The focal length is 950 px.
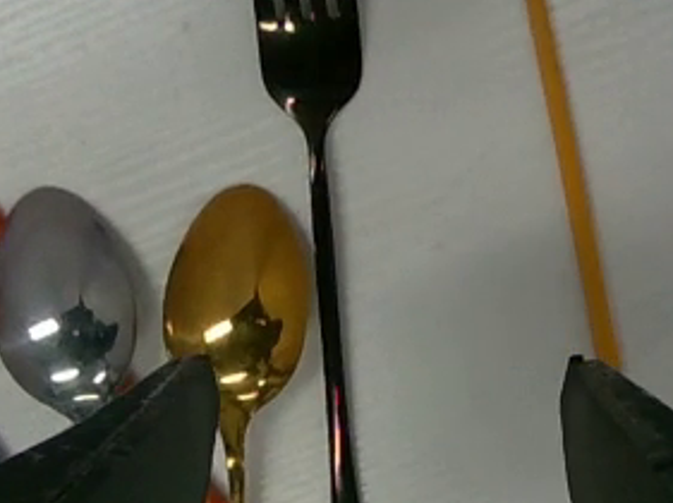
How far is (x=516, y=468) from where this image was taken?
0.239m

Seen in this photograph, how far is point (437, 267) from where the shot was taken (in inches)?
8.97

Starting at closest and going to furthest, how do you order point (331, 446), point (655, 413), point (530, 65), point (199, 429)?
1. point (655, 413)
2. point (199, 429)
3. point (530, 65)
4. point (331, 446)

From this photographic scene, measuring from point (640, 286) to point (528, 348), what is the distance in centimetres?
3.1

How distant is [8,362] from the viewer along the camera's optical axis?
9.00 inches

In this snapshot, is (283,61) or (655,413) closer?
(655,413)

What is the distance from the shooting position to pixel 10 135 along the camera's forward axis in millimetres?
230

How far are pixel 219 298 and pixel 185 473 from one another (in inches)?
3.80

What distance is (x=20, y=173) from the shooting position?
23.2cm

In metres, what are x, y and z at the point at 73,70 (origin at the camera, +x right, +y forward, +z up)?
(-0.062, 0.224, 0.042)

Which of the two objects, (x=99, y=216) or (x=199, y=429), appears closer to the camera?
(x=199, y=429)

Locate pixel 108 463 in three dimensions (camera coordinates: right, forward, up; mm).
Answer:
(-23, 99, -22)

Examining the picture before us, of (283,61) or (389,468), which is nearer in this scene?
(283,61)

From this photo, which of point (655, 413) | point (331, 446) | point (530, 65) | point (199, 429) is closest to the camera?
point (655, 413)

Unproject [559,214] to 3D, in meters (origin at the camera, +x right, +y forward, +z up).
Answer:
(0.053, 0.222, 0.009)

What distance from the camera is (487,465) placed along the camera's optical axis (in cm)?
24.0

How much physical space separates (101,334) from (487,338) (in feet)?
0.306

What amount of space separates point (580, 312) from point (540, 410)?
0.027 m

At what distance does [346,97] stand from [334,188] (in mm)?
22

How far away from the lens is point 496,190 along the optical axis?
222 millimetres

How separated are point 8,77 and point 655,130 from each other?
0.152 metres

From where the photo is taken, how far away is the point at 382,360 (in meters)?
0.235

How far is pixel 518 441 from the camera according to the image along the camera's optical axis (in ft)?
0.779
